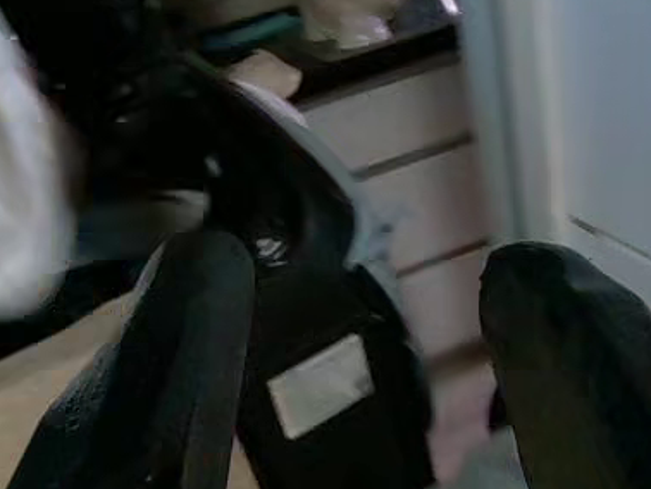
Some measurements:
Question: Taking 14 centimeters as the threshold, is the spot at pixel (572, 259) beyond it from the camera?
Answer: no

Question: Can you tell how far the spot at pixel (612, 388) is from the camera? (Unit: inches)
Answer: 2.7 inches

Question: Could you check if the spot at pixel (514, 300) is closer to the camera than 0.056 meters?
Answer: no

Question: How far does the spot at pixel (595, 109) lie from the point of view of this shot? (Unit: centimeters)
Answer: 33.1 centimeters

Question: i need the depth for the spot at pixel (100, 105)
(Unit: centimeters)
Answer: 75.6 centimeters

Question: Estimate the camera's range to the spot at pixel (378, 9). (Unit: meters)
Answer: 1.172 meters

